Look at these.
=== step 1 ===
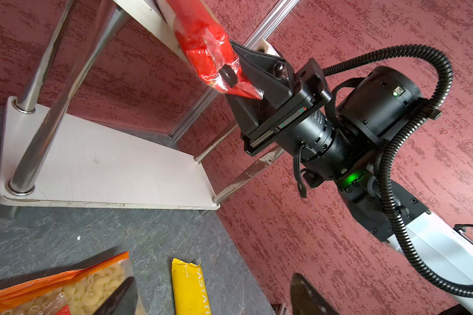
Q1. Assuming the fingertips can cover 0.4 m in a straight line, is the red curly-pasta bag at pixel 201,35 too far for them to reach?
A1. no

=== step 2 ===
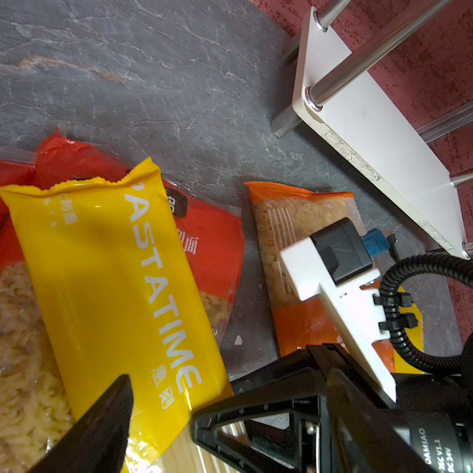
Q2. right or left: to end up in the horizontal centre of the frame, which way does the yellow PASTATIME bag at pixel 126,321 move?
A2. right

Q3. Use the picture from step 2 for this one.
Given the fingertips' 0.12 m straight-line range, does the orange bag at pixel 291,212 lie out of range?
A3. yes

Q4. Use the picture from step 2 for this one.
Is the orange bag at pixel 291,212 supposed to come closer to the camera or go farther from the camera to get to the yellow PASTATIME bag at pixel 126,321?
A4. closer

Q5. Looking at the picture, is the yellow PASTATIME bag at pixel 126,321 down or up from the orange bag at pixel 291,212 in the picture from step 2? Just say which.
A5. down

